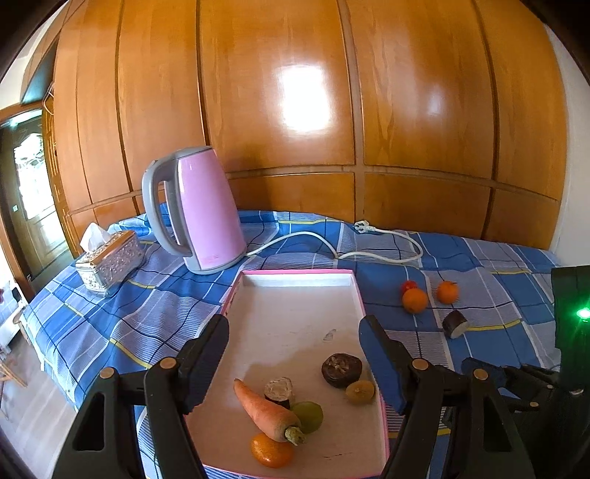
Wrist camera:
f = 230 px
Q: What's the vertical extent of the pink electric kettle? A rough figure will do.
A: Its top is 22 cm up.
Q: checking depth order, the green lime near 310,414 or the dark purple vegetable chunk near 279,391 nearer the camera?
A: The green lime is closest.
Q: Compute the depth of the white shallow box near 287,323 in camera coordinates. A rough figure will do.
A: Estimated at 30 cm.
